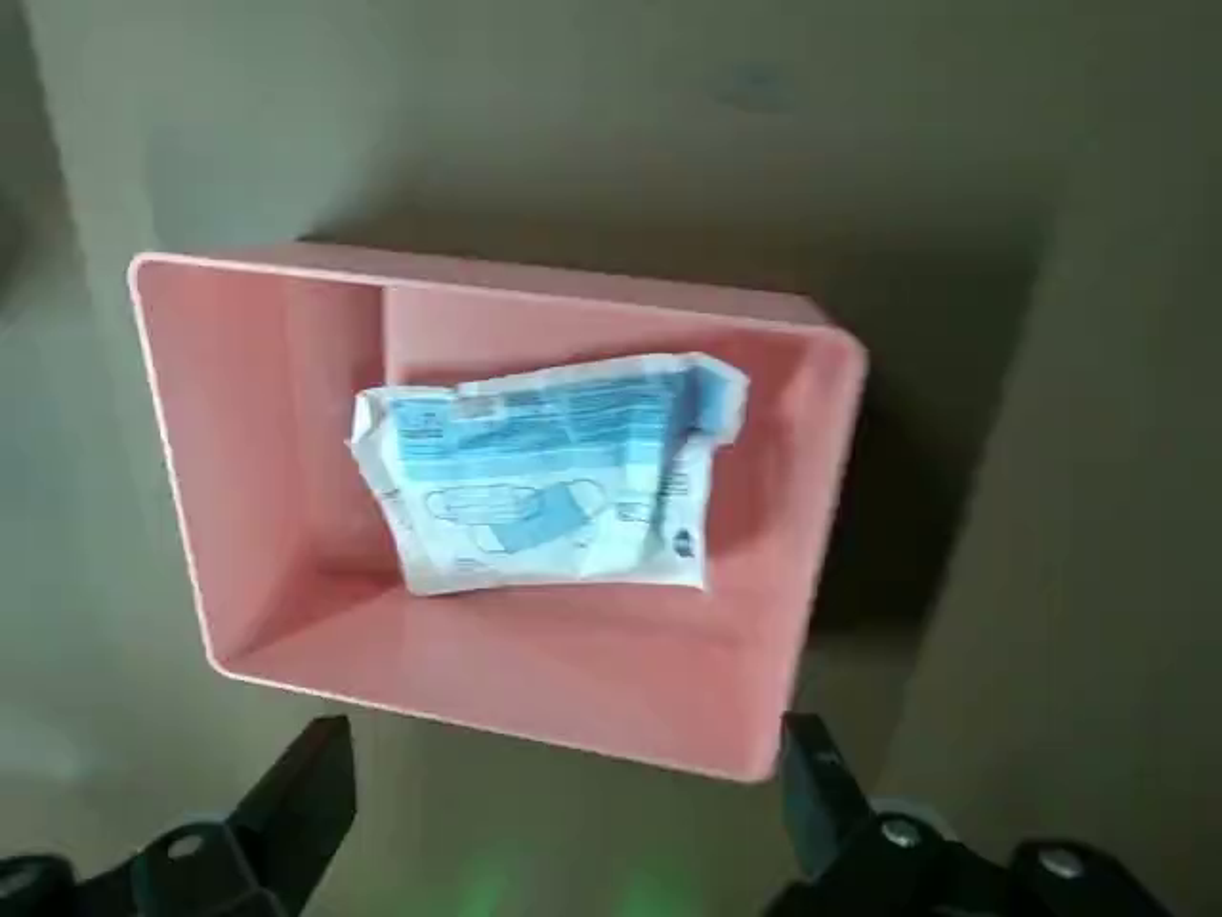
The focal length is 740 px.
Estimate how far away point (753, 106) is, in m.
0.348
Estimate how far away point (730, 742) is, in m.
0.399
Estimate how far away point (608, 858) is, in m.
0.578
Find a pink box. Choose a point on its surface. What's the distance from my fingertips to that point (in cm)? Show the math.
Where the fingertips would meet: pixel (572, 721), depth ~ 15.6 cm
Pink box: pixel (264, 339), depth ~ 41.7 cm
Forward = object depth - fingertip depth = 41.7 - 15.6 = 26.1 cm
Right of the fingertips ~ -18.9 cm
Down from the fingertips ~ -12.4 cm
Total distance = sqrt(forward**2 + right**2 + down**2) = sqrt(26.1**2 + (-18.9)**2 + (-12.4)**2) = 34.5 cm
